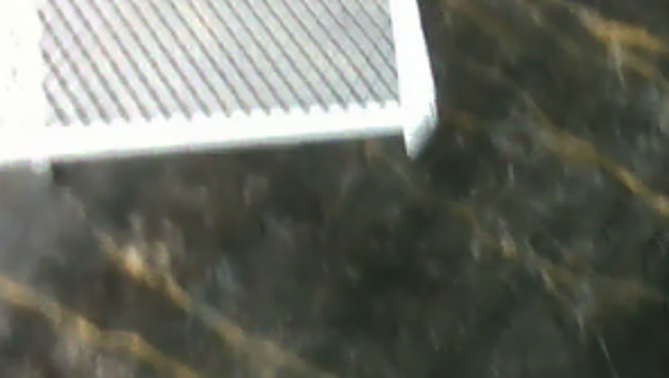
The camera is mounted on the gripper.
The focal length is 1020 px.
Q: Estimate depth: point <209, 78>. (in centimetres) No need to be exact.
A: 32 cm.
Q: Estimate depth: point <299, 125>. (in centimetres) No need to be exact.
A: 27 cm.
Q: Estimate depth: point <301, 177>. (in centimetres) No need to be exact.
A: 32 cm.
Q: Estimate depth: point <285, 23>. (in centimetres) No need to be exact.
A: 33 cm.
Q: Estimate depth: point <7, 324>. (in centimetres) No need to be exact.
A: 32 cm.
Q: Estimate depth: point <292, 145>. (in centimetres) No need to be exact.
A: 33 cm.
